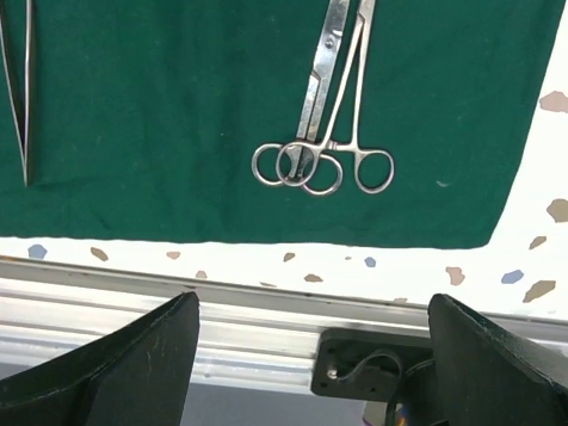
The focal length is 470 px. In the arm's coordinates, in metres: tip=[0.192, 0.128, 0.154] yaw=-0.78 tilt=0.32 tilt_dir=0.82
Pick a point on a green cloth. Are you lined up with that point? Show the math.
Green cloth: at (177, 54)
Spot straight below the gripper: (317, 147)
Error right in the image: about -0.073 m
Error up in the image: about 0.051 m
Image right, in the arm's axes = (cos(yaw), sin(yaw)) = (cos(-0.78), sin(-0.78)) = (0.711, -0.703)
Image up, in the arm's axes = (-sin(yaw), cos(yaw)) = (0.703, 0.711)
Move = error right * image right + error up * image up = -0.073 * (0.711, -0.703) + 0.051 * (0.703, 0.711) = (-0.016, 0.088) m
New position = tip + move = (0.192, 0.128) + (-0.016, 0.088) = (0.176, 0.216) m
Distance to move = sqrt((-0.016)^2 + 0.088^2) = 0.089 m
Lined up (within 0.02 m)? 0.089 >= 0.02, so no
